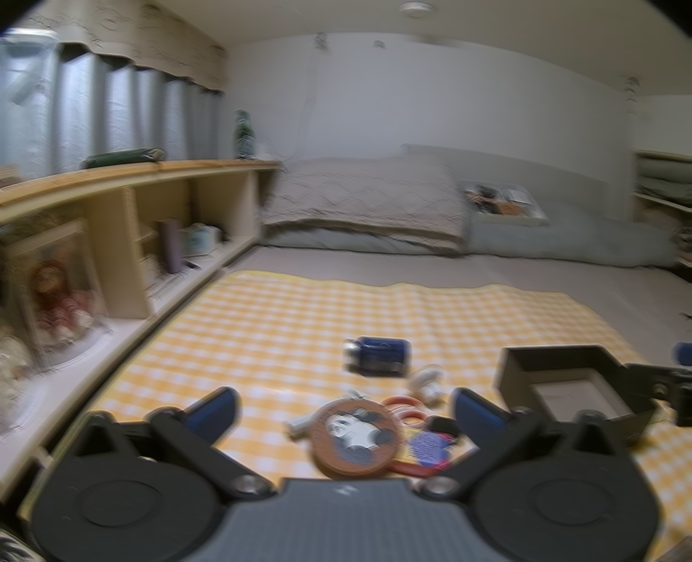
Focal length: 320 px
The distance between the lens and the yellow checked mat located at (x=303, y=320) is 24.6 in.
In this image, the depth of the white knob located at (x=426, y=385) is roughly 16.3 in.
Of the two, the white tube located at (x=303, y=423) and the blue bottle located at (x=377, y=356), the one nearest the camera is the white tube.
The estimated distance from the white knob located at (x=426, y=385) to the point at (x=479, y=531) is 15.0 in.
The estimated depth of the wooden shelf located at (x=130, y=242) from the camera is 18.2 in.
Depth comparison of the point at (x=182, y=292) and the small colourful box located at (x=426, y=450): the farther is the point at (x=182, y=292).
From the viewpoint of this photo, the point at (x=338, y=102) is 47.7 in away.
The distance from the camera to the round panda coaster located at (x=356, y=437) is 12.4 in.
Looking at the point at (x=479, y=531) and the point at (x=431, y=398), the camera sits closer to the point at (x=479, y=531).
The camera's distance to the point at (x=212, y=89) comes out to 42.7 in.
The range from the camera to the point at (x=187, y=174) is 24.1 in.
